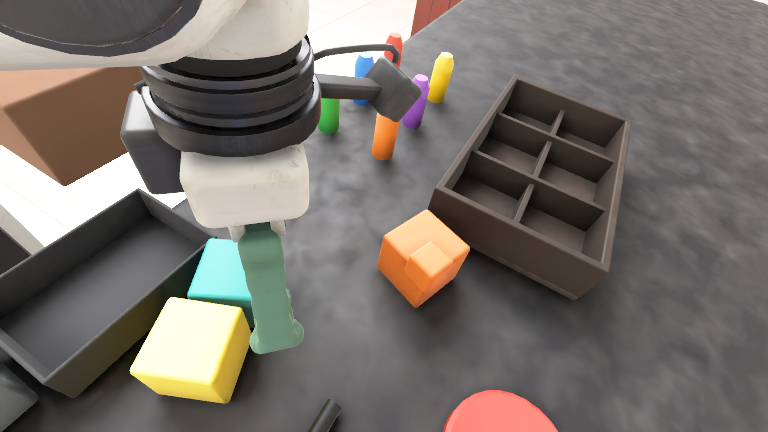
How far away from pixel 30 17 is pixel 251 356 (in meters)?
0.262

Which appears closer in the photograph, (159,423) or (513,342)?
(159,423)

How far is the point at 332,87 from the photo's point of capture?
0.169 m

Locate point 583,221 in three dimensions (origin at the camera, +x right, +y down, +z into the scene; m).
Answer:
(0.208, 0.006, 0.372)

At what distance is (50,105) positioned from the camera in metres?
0.295

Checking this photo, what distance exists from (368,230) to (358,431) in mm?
175

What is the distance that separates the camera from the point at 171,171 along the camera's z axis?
0.508 feet

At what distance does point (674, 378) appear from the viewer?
0.301 metres

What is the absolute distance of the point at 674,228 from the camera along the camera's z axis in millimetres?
421

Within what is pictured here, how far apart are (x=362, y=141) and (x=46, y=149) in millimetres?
301

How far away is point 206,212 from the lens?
0.462 ft

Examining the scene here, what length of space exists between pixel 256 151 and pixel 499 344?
0.256 m

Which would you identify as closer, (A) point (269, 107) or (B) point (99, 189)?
(A) point (269, 107)

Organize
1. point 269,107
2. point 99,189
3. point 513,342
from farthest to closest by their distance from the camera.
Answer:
point 99,189
point 513,342
point 269,107

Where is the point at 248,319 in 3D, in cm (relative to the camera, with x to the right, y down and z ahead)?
(-10.2, 7.8, 26.8)

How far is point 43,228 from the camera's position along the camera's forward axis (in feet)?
4.197

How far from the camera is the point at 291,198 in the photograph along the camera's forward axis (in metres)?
0.148

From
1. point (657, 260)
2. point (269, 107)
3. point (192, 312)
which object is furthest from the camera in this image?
point (657, 260)

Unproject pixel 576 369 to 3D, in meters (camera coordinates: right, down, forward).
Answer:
(0.159, 0.127, 0.295)

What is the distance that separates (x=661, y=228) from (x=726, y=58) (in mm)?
699

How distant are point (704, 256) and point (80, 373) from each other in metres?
0.579

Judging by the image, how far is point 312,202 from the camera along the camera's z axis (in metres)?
0.372

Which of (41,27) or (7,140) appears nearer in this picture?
(41,27)
